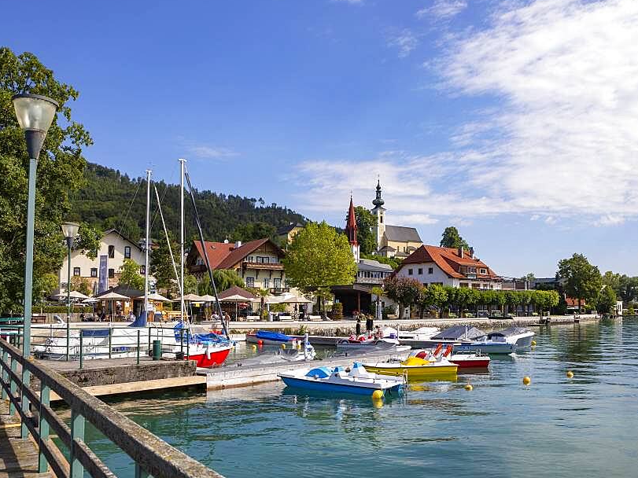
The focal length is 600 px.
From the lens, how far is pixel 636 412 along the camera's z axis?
20810 mm

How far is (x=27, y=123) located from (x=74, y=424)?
17.8 feet

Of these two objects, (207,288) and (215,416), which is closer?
(215,416)

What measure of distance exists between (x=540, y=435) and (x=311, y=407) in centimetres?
777

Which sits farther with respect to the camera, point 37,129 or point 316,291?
point 316,291

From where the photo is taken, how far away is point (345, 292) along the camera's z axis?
7946 centimetres

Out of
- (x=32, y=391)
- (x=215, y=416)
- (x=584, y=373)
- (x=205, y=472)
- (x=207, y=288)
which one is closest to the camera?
(x=205, y=472)

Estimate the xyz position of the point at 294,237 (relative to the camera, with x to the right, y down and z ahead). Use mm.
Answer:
(-2954, -132, 73288)

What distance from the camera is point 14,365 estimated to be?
9.84 meters

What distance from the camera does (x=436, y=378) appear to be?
28.8 m

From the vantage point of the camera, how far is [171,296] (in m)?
66.3

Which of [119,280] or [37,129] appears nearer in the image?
[37,129]

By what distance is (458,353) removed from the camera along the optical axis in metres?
39.5

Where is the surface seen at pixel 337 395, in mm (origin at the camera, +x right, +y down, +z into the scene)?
(731, 6026, 23238)

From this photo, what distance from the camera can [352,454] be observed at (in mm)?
15011

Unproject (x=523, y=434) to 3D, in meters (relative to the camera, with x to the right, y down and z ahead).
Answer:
(5.85, 5.59, 17.17)

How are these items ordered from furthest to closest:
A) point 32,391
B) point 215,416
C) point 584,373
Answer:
point 584,373 → point 215,416 → point 32,391

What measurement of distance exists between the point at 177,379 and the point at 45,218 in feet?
51.6

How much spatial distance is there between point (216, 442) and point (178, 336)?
12984 millimetres

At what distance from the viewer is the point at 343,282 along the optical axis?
2853 inches

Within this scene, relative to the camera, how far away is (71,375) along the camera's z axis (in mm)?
17767

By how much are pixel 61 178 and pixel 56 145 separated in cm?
190

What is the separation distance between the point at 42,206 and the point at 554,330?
65.2 m
